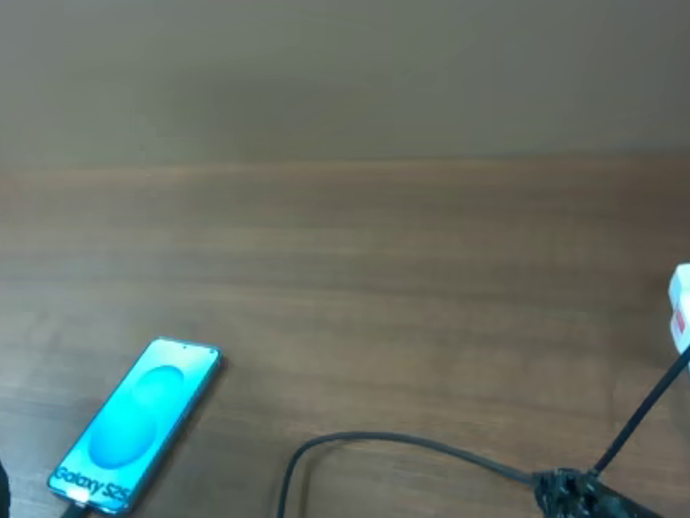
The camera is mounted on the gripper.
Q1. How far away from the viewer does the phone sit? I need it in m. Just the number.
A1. 0.377

